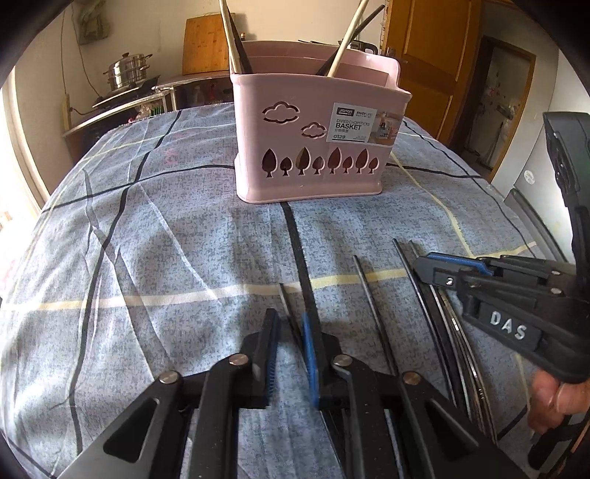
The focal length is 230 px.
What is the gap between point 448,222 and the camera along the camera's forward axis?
0.633ft

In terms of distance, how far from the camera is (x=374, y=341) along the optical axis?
0.121 m

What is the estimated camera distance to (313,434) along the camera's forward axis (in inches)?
3.46

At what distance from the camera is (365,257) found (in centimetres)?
15.9

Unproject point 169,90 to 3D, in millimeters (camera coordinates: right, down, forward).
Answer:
(-589, -804, 738)

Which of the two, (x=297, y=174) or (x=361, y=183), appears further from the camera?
(x=361, y=183)

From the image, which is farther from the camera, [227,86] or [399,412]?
[227,86]

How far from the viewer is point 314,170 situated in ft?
0.600

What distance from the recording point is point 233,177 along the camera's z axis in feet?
0.691

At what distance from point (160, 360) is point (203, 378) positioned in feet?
0.172

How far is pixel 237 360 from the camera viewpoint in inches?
3.08

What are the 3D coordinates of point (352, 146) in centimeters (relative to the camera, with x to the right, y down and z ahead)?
(5.1, -9.4, 17.0)

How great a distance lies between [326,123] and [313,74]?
5.5 cm

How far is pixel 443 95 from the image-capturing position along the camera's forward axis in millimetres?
1010

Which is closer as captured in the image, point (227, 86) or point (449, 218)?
point (449, 218)

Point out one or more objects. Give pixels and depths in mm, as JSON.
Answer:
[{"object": "pink plastic chopstick basket", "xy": [313, 147], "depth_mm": 165}, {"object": "blue-grey checked cloth", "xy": [146, 238], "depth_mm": 153}]

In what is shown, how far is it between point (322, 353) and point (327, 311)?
0.164ft

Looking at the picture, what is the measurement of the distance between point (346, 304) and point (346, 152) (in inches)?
4.93
